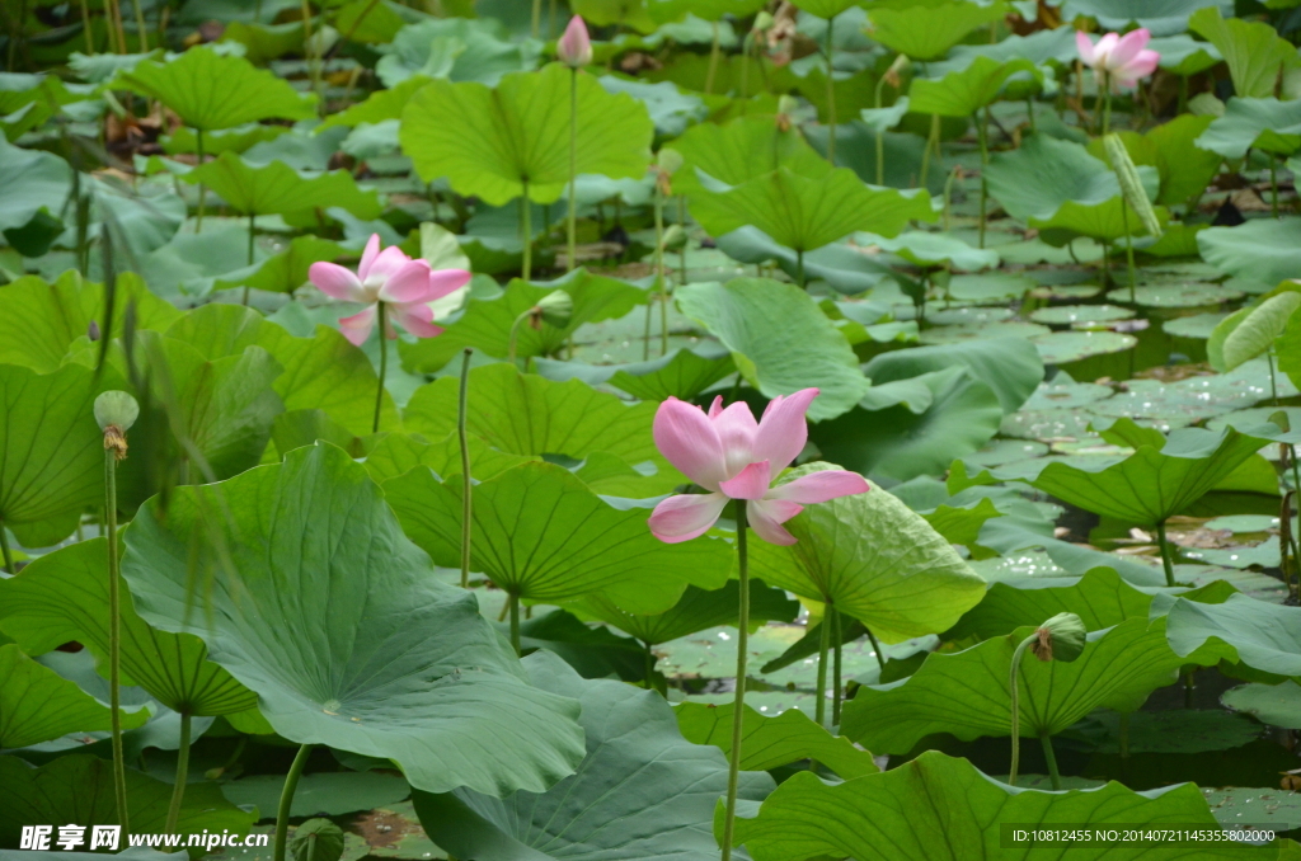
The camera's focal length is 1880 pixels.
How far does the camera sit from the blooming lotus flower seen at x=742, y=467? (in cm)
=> 169.5
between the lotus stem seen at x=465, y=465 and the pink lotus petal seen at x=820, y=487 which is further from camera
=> lotus stem
